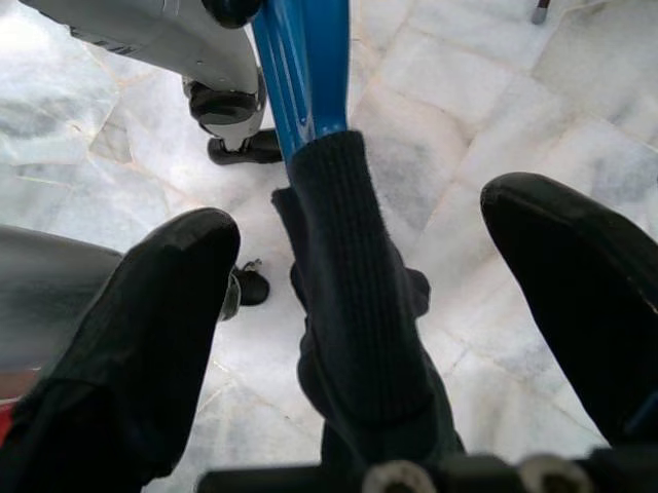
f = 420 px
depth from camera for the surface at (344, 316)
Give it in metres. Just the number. 0.066
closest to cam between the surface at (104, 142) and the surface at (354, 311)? surface at (354, 311)
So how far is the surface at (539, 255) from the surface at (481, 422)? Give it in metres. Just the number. 0.830
